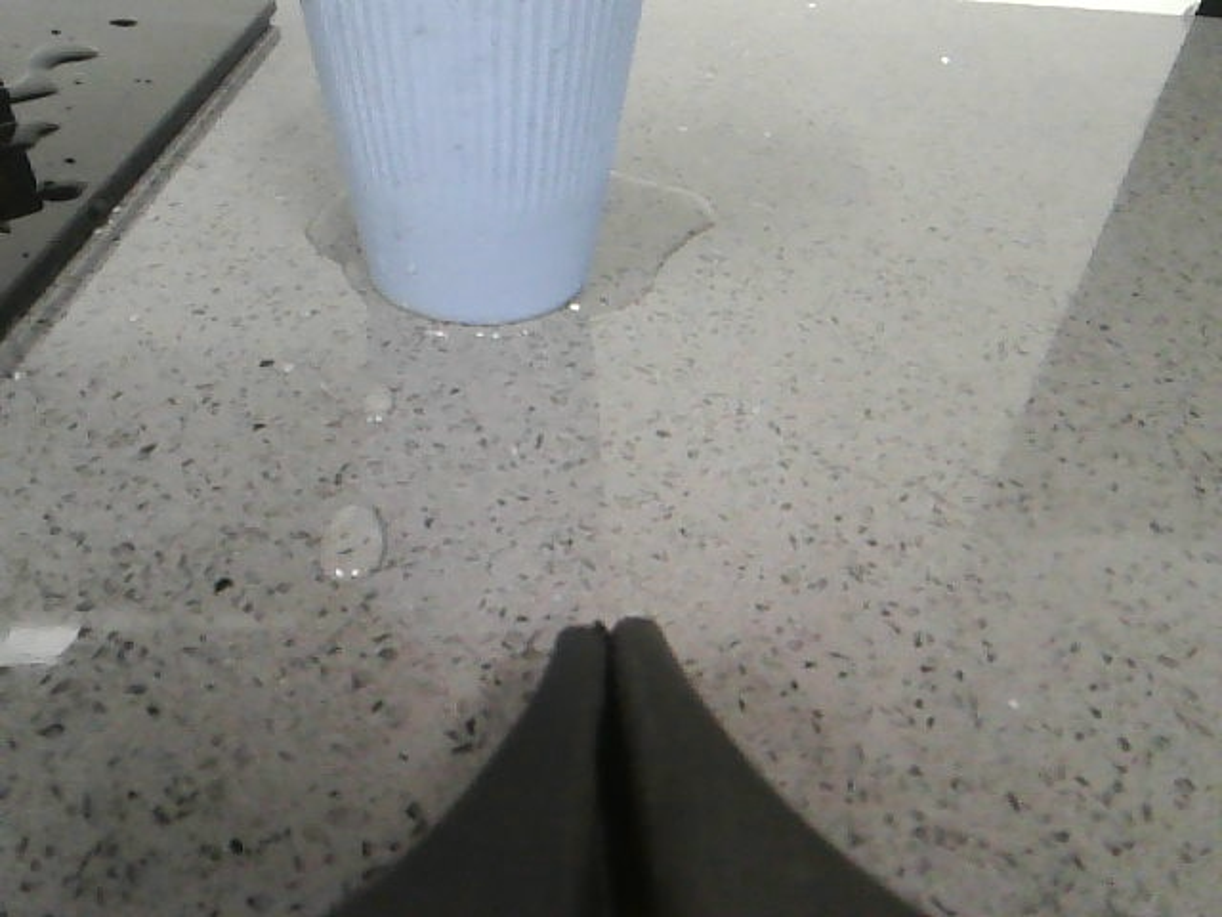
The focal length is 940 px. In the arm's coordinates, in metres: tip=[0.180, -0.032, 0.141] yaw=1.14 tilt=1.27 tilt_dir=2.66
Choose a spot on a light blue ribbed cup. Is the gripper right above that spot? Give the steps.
Light blue ribbed cup: at (472, 109)
Where the gripper would land: (608, 803)
Gap right in the image ≈ -0.031 m
Gap up in the image ≈ 0.111 m
Image right, in the arm's axes = (cos(yaw), sin(yaw)) = (cos(1.14), sin(1.14)) = (0.418, 0.909)
Image up, in the arm's axes = (-sin(yaw), cos(yaw)) = (-0.909, 0.418)
Move = gap right × image right + gap up × image up = -0.031 × (0.418, 0.909) + 0.111 × (-0.909, 0.418) = (-0.114, 0.018) m
Goal = tip + move = (0.180, -0.032) + (-0.114, 0.018) = (0.066, -0.014) m
Length of the move = √((-0.114)² + 0.018²) = 0.115 m
Lined up (within 0.02 m)? 0.115 ≥ 0.02, so no
